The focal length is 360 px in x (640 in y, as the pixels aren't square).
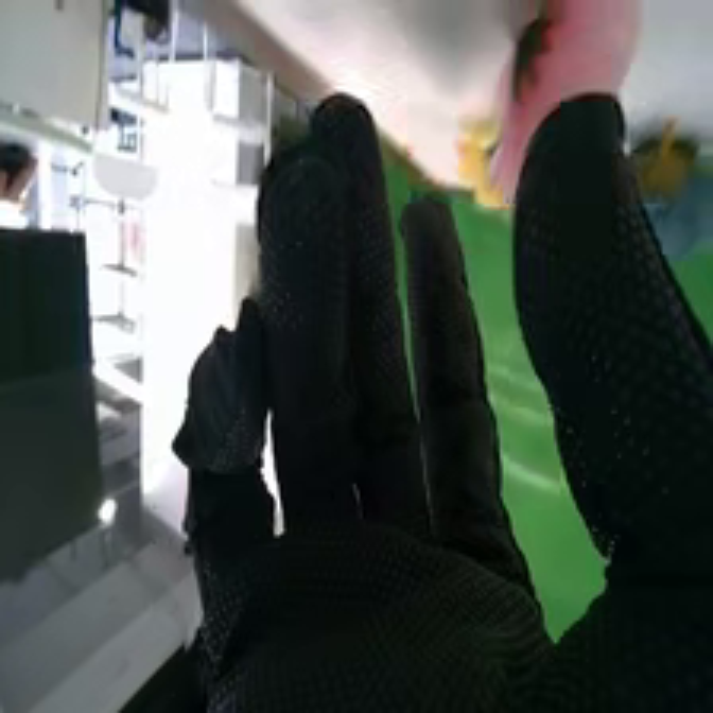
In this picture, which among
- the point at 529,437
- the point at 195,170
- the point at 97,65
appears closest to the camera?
the point at 529,437

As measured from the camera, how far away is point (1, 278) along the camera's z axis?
23.72 inches

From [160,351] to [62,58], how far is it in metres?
1.570

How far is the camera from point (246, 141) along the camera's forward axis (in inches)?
104.01

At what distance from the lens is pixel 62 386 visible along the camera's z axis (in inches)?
27.06

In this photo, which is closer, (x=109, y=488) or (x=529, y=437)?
(x=529, y=437)

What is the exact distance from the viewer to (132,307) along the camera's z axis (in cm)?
386.6

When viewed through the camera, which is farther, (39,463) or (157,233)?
(157,233)

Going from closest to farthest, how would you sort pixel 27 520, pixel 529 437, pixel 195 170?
pixel 27 520
pixel 529 437
pixel 195 170

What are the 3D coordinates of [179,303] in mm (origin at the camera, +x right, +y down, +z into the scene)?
(-1440, -224, 2863)

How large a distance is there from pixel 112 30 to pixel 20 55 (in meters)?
0.379

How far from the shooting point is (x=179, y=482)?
9.811 ft

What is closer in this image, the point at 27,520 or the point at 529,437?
the point at 27,520

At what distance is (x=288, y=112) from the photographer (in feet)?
9.091

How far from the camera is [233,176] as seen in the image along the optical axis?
8.875ft

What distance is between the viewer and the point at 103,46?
5.704 ft

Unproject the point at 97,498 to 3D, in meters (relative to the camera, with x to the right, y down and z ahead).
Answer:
(-0.566, 0.175, 0.767)

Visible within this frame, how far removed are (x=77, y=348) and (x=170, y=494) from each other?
8.731ft

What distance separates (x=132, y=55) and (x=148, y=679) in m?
2.196

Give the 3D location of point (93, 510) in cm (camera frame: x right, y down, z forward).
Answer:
(-57.0, 18.9, 76.3)

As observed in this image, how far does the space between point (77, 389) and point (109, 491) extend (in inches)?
141.59

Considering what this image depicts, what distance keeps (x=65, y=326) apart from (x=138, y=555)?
2.982 m

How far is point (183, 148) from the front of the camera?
2738mm
